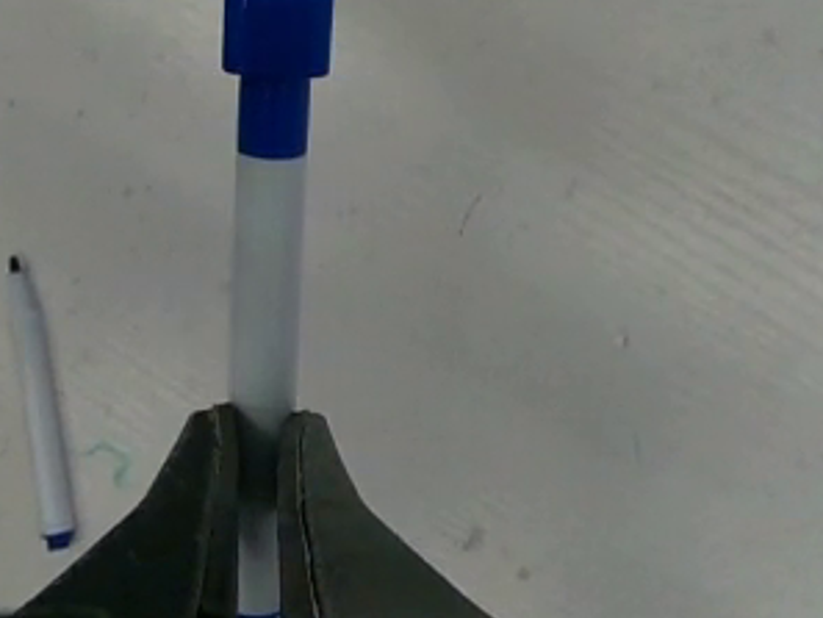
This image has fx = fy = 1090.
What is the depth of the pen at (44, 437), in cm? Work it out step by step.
Actual size: about 8.7 cm
Edges: (17, 258), (62, 546)
Size in the image = sqrt((62 - 17)^2 + (546 - 258)^2) = 291 px
Distance from the camera = focal length * actual size / size in the image = 1090 * 8.7 / 291 = 32.6 cm
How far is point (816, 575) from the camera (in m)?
0.26
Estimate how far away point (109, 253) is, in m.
0.33
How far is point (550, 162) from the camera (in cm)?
28.8
